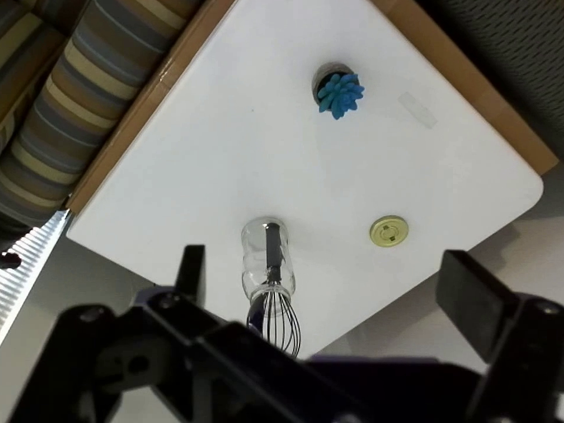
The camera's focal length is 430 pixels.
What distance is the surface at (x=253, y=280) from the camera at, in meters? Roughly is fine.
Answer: about 0.65 meters
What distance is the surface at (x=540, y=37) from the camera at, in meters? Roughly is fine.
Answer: about 0.65 meters
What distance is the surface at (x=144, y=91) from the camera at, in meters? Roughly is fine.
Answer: about 0.68 meters
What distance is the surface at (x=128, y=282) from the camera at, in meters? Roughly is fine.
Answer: about 1.34 meters
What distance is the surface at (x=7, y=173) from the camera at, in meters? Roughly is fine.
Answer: about 0.74 meters
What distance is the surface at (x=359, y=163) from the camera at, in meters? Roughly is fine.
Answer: about 0.72 meters
